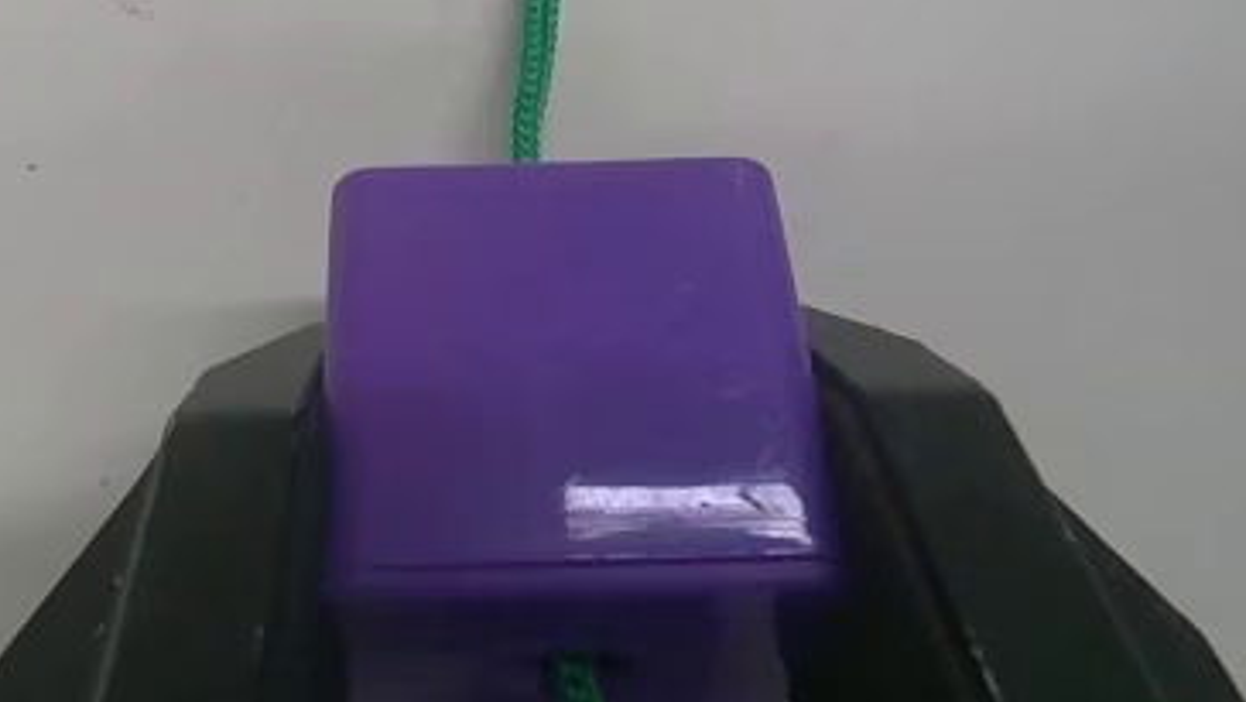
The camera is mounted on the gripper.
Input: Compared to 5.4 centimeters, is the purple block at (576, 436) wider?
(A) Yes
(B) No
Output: (B) No
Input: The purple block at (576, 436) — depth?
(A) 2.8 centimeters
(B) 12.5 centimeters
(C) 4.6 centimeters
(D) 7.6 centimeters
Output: (D) 7.6 centimeters
